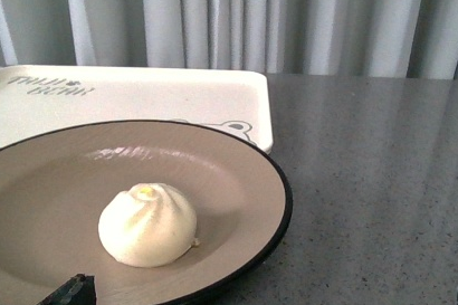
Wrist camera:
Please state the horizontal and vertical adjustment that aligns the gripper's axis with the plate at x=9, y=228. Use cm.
Left by 15.2cm / down by 9.6cm.
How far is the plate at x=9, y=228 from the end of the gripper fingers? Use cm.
24.0cm.
